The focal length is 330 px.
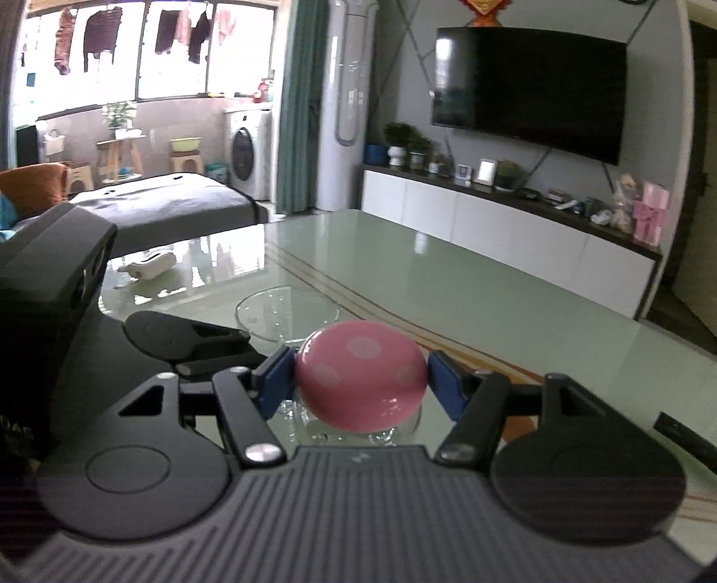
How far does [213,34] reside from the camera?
279.5cm

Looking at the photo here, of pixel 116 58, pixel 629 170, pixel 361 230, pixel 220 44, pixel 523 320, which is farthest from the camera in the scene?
pixel 220 44

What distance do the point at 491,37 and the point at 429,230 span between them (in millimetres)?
1601

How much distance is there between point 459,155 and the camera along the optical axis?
2.573 meters

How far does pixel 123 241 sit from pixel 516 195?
7.439 feet

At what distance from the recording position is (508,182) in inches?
89.10

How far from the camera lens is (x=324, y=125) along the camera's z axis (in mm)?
2852

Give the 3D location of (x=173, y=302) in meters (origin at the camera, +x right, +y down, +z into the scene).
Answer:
(-0.310, 0.024, 0.488)

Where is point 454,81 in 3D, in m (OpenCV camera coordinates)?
(0.695, -1.614, 2.266)

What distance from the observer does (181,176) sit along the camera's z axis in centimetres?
189.9

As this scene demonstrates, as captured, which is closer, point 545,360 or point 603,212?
point 545,360

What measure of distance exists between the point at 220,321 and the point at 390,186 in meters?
2.363

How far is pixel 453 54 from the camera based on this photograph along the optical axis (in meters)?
2.180

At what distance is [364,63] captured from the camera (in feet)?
8.624

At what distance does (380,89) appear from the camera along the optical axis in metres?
2.901

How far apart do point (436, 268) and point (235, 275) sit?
0.420m

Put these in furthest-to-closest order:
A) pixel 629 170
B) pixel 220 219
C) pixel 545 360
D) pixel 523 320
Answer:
pixel 629 170, pixel 220 219, pixel 523 320, pixel 545 360

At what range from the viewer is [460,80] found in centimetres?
222.0

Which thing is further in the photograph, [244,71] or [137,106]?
[244,71]

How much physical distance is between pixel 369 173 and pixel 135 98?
104.74 inches

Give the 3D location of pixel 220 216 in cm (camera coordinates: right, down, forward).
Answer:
(-59.7, -28.8, 129.2)

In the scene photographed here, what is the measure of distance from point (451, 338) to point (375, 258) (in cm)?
31.4

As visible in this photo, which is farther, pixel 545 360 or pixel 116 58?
pixel 116 58
